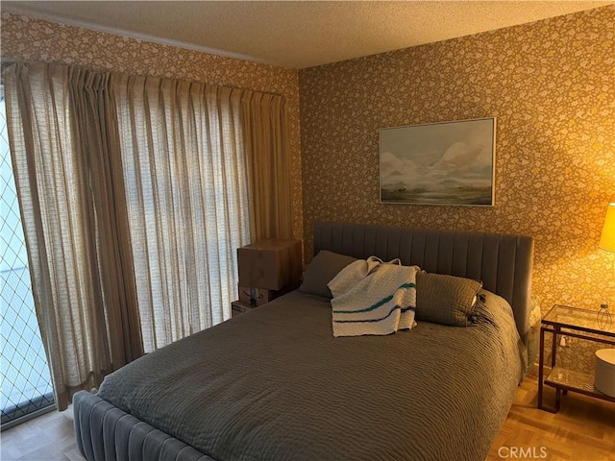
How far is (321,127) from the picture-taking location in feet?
12.9

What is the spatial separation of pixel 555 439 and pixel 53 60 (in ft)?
12.0

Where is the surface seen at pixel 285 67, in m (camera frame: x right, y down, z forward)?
(-0.20, -1.50, 3.90)

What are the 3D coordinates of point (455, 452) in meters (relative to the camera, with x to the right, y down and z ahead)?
(0.61, 0.92, 1.75)

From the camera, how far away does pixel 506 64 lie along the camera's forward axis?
2.94 metres

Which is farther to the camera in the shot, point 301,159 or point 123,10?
point 301,159

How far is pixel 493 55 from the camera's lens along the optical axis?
9.78ft

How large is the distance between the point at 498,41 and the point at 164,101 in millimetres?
2390

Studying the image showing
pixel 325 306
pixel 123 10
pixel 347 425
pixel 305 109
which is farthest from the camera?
pixel 305 109

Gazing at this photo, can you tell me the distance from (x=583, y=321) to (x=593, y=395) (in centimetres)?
43

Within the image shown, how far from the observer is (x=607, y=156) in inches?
105

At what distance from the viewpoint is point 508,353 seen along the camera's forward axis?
8.41 feet

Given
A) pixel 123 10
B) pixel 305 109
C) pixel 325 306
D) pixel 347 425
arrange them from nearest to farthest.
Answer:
pixel 347 425, pixel 123 10, pixel 325 306, pixel 305 109

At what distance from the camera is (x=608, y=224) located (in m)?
2.42

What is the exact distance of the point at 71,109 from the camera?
259 centimetres

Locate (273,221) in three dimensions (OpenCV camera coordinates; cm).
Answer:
(-31, -8, 390)

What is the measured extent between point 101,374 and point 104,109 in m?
1.76

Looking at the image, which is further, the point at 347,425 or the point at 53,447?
the point at 53,447

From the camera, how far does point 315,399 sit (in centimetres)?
183

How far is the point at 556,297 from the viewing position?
2.98 meters

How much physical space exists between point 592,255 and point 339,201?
199 cm

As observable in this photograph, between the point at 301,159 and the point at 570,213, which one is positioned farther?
the point at 301,159

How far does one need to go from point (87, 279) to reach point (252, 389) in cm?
148
